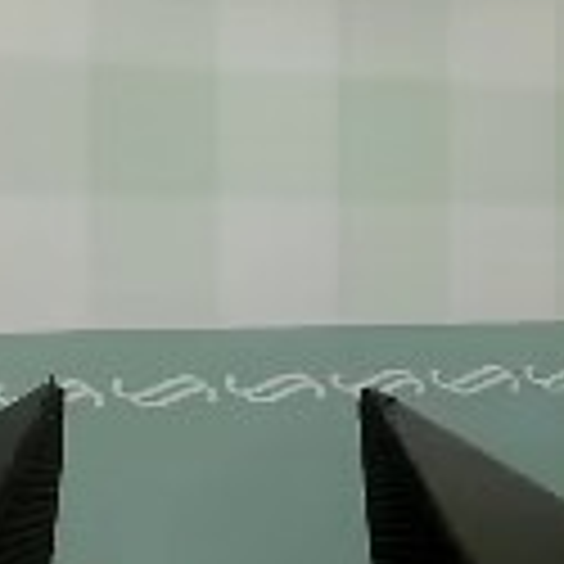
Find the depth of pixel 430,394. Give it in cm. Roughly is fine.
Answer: Roughly 35 centimetres
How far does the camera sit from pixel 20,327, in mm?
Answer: Roughly 305 millimetres
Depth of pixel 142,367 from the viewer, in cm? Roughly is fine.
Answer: Roughly 32 centimetres
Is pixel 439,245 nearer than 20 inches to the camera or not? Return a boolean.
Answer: True
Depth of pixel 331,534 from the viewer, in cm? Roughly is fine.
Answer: Roughly 34 centimetres
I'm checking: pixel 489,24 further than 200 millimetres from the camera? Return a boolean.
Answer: True
